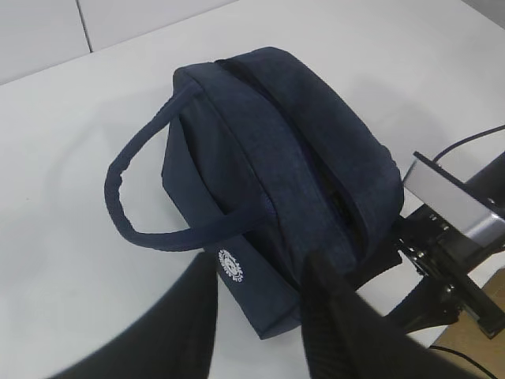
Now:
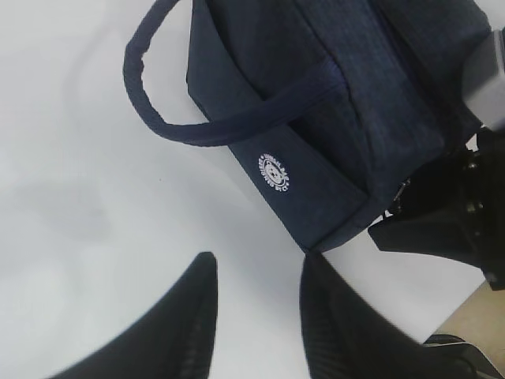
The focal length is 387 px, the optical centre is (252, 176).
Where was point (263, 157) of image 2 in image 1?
[222, 251]
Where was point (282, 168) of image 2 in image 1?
[237, 263]
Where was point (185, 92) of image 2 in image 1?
[159, 184]
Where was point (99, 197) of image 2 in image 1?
[68, 281]
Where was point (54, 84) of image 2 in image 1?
[36, 173]
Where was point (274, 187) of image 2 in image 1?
[232, 277]
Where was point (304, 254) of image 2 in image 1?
[256, 340]
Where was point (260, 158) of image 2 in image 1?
[220, 252]
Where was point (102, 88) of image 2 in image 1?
[81, 178]
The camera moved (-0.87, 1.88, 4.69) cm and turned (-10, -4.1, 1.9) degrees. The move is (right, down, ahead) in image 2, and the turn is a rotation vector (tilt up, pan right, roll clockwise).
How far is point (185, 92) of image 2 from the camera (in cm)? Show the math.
Same point in image 1: (159, 184)
Lens distortion: small
Corrected for the turn = (159, 184) rotated by (10, 4.1, -1.9) degrees = (186, 119)
Disparity in y = 119 - 92 = 27 px
Pixels from centre = 119 - 176 = -57 px
Depth = (focal length * move down - pixels from centre * move ahead) / disparity = (387 * 1.88 - (-57) * 4.69) / 27 = (727.56 - (-267.33)) / 27 = 994.89 / 27 = 36.8 cm
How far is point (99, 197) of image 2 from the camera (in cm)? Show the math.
Same point in image 1: (68, 281)
Lens distortion: small
Corrected for the turn = (68, 281) rotated by (10, 4.1, -1.9) degrees = (108, 214)
Disparity in y = 214 - 197 = 17 px
Pixels from centre = 214 - 176 = 38 px
Depth = (focal length * move down - pixels from centre * move ahead) / disparity = (387 * 1.88 - 38 * 4.69) / 17 = (727.56 - 178.22) / 17 = 549.34 / 17 = 32.3 cm
